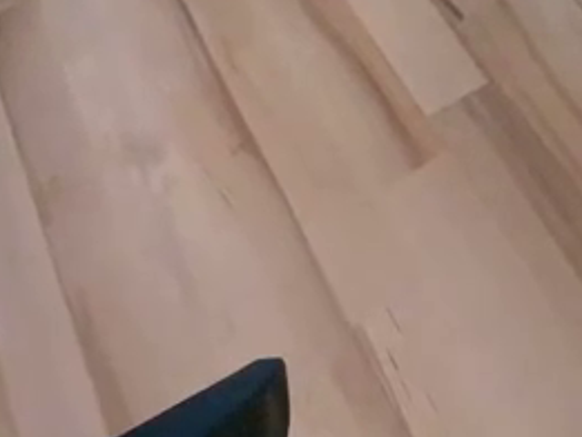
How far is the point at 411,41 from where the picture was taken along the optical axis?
17.41 inches

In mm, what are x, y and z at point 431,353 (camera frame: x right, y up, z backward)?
(69, -66, -351)

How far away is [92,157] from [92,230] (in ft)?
0.173

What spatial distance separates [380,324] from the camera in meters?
0.368

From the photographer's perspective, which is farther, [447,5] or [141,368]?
[447,5]

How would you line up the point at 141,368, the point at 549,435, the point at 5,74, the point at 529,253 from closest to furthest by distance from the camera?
the point at 549,435 < the point at 529,253 < the point at 141,368 < the point at 5,74

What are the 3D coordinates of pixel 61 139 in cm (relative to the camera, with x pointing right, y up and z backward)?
(-14.0, 4.9, -50.4)

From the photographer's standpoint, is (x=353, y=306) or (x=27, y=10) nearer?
(x=353, y=306)

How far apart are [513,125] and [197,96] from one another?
201 mm

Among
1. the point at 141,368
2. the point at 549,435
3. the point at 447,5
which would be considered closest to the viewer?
the point at 549,435

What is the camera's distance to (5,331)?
45.1cm

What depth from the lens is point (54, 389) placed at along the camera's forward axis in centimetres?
42.1

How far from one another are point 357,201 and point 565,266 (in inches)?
4.73

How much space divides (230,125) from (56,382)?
17.4cm

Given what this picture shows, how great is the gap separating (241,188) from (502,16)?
0.185m

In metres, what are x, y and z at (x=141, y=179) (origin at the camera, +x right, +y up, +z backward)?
(-0.085, 0.023, -0.466)

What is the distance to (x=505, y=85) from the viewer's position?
40.5 cm

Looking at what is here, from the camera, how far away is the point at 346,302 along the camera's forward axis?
38.0cm

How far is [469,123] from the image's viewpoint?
40.2 centimetres

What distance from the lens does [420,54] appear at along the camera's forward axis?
43.6cm

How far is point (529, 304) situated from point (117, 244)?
24.1 centimetres

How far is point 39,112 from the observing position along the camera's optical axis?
1.710 feet

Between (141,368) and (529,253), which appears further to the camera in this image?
(141,368)
